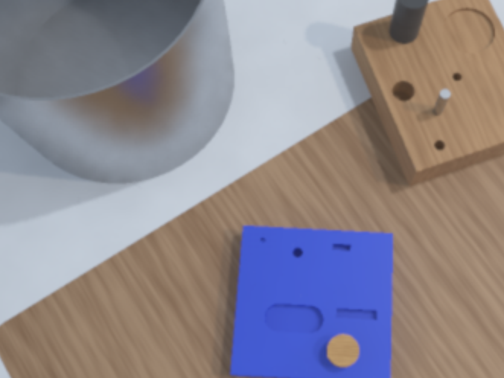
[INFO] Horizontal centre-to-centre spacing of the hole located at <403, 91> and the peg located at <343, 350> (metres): 0.218
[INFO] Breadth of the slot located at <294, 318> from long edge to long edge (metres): 0.021
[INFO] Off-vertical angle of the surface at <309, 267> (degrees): 90
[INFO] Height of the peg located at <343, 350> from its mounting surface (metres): 0.012
